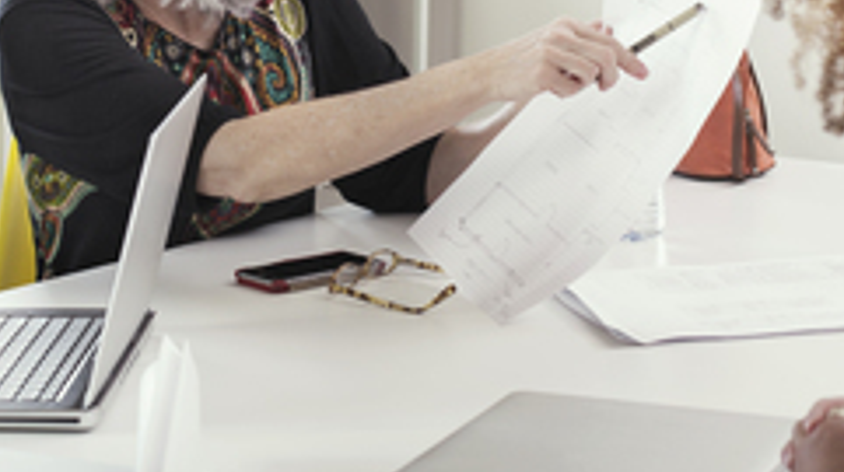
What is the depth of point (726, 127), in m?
2.148
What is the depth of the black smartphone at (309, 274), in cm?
174.5
